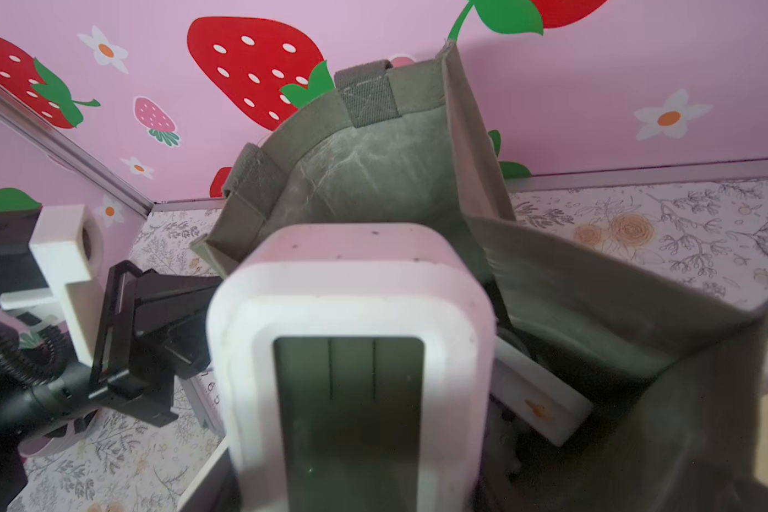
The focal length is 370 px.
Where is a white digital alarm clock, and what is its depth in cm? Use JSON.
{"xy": [353, 315], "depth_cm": 6.6}
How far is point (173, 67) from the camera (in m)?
0.496
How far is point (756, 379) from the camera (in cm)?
10.8
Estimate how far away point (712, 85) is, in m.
0.351
